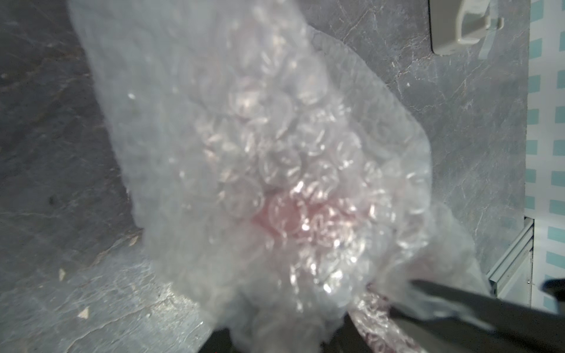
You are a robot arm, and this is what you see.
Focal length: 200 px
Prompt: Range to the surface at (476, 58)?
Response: 27.3 cm

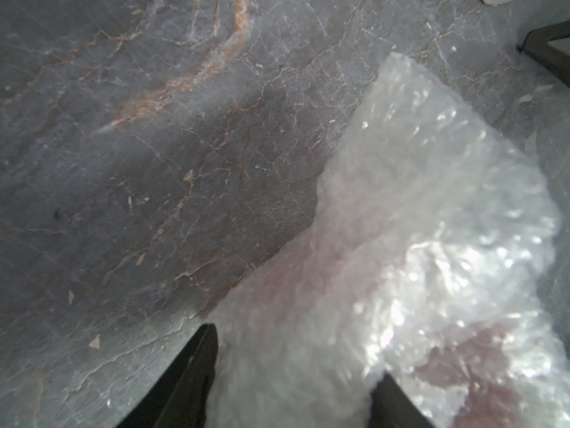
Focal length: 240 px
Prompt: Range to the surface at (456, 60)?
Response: 20.0 cm

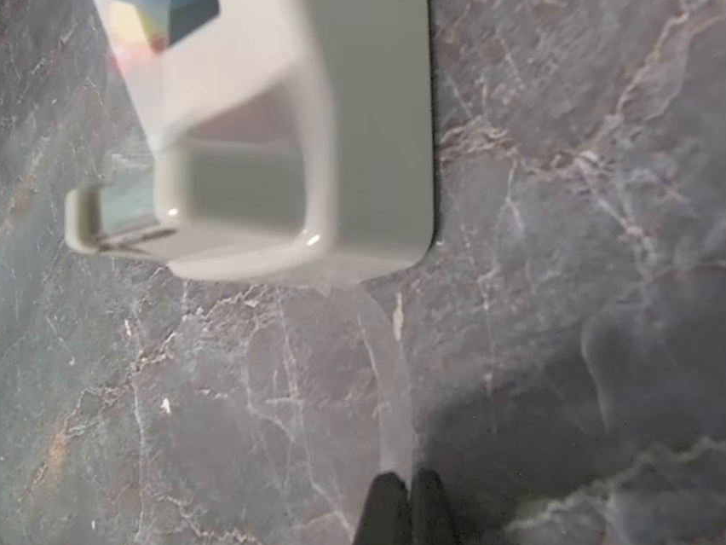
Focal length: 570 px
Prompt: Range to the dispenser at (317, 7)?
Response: 8.7 cm

